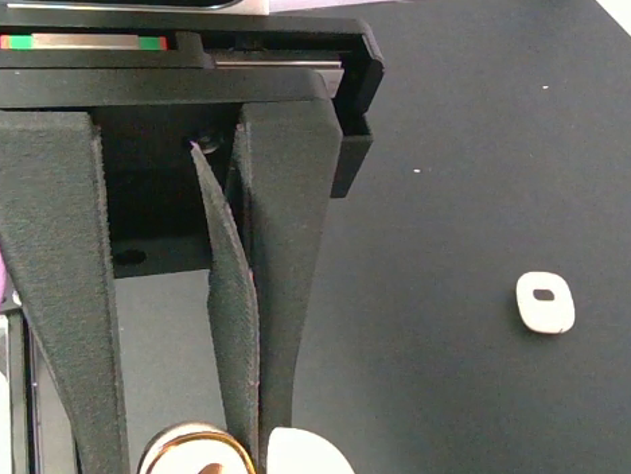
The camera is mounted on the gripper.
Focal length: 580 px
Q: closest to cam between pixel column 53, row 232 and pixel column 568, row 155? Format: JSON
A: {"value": "pixel column 53, row 232"}
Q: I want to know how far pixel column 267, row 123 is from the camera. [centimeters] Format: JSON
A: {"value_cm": 10.3}
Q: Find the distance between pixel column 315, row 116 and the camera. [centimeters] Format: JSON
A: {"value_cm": 10.6}
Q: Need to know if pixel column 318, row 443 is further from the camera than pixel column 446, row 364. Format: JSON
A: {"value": false}
